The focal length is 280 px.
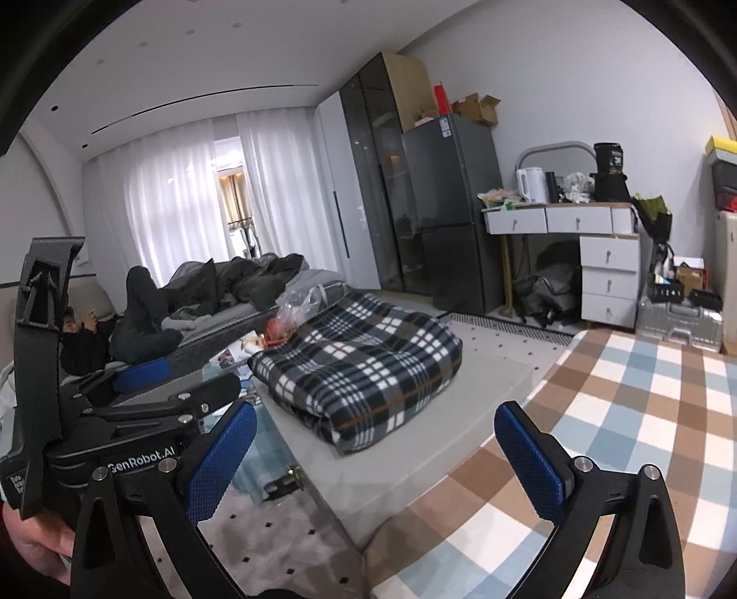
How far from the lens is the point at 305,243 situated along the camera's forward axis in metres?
2.996

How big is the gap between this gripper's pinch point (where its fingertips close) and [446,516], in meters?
0.207

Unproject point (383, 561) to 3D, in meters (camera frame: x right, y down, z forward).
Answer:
(0.006, 0.231, 0.195)

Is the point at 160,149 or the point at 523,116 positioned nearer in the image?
the point at 523,116

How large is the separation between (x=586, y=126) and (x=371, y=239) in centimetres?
206.8

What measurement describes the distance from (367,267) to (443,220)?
1189 mm

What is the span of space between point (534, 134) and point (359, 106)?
1.546 m

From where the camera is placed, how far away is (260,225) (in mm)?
2737

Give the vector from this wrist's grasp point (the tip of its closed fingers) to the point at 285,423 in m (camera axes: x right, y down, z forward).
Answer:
(-0.145, 0.130, 0.278)

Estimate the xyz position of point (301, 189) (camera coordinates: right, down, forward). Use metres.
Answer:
(-0.843, -1.406, 2.870)

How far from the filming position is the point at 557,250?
149.8 centimetres

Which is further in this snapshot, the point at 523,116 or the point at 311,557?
the point at 523,116

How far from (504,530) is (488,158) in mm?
1995

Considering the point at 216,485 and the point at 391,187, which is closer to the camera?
the point at 216,485

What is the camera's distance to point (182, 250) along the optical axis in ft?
7.788

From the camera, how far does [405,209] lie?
212.8cm

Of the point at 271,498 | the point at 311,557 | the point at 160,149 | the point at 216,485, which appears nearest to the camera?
the point at 216,485

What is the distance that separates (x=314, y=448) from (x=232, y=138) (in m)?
3.360

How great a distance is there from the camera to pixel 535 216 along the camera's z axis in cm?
125.2

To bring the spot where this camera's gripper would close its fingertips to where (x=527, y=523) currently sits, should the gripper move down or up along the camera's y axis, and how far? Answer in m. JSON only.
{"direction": "down", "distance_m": 0.164}

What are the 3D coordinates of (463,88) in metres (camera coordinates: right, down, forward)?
(0.648, -1.734, 1.586)

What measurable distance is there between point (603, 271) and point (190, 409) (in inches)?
60.90

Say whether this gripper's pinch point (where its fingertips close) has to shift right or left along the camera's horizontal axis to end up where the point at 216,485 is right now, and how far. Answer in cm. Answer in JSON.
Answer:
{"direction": "left", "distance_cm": 5.3}

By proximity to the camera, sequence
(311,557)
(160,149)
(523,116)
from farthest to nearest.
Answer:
(160,149), (523,116), (311,557)

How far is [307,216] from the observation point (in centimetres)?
295.3

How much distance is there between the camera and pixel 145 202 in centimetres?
204.5

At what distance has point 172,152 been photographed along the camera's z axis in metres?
2.078
